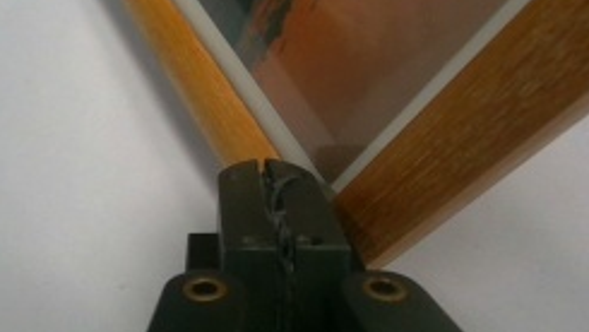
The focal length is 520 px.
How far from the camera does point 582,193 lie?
0.465ft

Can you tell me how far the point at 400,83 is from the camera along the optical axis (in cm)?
9.4

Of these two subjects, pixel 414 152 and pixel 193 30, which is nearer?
pixel 414 152

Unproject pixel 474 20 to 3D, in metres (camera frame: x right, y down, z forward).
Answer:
(0.026, -0.022, 0.083)

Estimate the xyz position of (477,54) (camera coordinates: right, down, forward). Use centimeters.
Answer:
(2.7, -1.7, 8.3)

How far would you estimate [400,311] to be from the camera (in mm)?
68

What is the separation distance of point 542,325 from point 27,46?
0.487ft

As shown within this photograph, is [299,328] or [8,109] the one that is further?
[8,109]

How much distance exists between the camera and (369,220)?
0.282 ft

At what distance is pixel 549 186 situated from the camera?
0.14m

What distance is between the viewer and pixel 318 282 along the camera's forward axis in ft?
0.24

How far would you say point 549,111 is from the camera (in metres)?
0.08

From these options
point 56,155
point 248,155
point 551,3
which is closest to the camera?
point 551,3

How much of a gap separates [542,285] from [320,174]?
65 millimetres

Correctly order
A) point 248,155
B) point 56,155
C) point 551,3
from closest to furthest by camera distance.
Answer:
point 551,3 < point 248,155 < point 56,155

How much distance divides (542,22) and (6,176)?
116 mm

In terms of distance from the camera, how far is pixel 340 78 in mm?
103

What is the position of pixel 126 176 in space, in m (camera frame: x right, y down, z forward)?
(-0.042, 0.003, 0.127)

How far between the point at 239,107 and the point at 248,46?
0.02 m

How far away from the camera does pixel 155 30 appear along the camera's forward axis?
5.08 inches

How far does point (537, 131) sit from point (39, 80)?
12.0 centimetres

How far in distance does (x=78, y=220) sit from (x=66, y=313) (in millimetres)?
23
